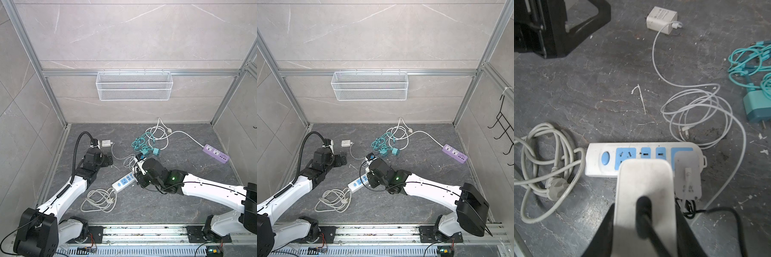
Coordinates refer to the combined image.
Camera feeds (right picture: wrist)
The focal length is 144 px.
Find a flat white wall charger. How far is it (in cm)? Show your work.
Position in the image: (661, 19)
Opposite edges: (647, 17), (682, 25)
Size in the image = sqrt((682 - 647)**2 + (25 - 17)**2) = 36 px
Physical size ~ 8.6 cm
Distance = focal length * physical size / size in the image = 144 * 8.6 / 36 = 34.4 cm
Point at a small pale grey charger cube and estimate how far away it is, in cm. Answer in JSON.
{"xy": [688, 178], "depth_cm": 16.2}
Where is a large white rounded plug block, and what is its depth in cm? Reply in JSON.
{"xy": [644, 180], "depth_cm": 8.0}
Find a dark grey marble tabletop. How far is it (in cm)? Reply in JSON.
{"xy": [582, 89], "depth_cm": 32.8}
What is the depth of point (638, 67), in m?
0.325
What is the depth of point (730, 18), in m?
0.333
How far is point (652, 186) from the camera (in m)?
0.078
